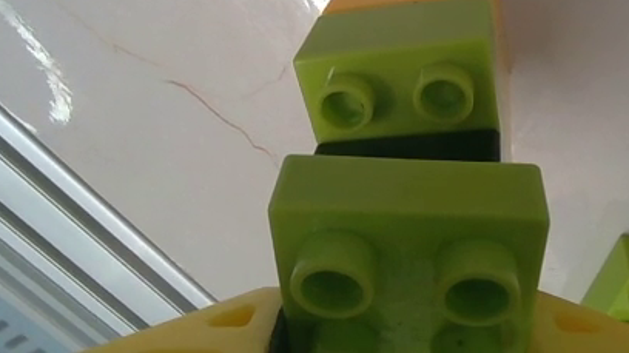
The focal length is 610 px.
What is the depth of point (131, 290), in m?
0.259
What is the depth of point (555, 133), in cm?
18.7
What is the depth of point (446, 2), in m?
0.111
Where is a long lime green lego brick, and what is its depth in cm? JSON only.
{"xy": [409, 258], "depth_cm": 7.5}
